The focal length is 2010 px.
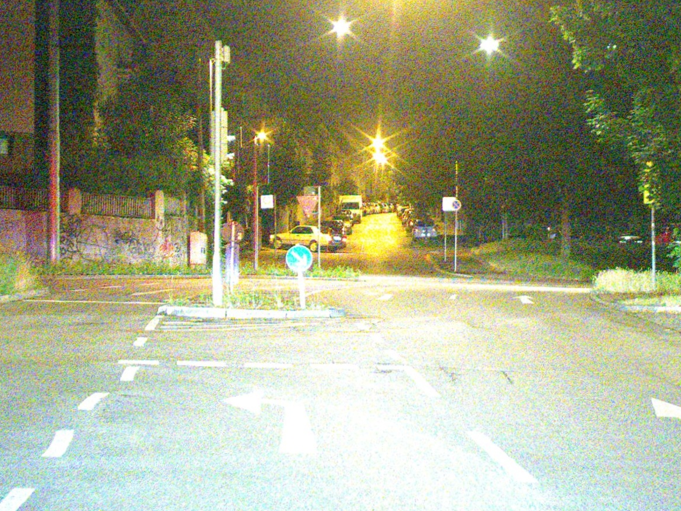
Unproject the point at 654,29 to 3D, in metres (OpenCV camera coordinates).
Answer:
(5.68, -4.05, 36.21)

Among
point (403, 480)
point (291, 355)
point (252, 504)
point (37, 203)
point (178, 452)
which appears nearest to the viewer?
point (252, 504)

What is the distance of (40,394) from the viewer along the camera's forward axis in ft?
57.7

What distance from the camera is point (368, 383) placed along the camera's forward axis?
1920cm

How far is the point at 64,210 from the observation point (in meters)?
61.7

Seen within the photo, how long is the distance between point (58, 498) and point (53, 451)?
2.17 metres

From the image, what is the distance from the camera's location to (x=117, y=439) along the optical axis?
14.0 metres

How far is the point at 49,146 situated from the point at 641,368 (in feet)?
150

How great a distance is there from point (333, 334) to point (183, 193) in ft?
130

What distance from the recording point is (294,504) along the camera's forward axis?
1081 cm

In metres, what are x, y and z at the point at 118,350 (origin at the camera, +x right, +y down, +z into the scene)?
(-2.53, 1.08, 23.09)

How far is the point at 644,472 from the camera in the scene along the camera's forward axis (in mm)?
12757

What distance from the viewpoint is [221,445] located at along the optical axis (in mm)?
13654

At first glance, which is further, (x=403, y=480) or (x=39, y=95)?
(x=39, y=95)

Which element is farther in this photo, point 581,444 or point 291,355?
point 291,355

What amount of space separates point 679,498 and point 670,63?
2614 cm

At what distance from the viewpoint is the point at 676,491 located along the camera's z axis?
11.6 meters

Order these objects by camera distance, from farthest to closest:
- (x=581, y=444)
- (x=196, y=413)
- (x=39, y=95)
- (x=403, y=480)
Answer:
1. (x=39, y=95)
2. (x=196, y=413)
3. (x=581, y=444)
4. (x=403, y=480)

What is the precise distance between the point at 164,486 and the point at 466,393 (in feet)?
23.9

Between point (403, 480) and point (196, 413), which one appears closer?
point (403, 480)

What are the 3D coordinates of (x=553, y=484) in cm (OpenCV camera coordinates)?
(125, 134, 1185)

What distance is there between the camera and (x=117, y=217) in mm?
63156

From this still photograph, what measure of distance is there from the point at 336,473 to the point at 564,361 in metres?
10.6
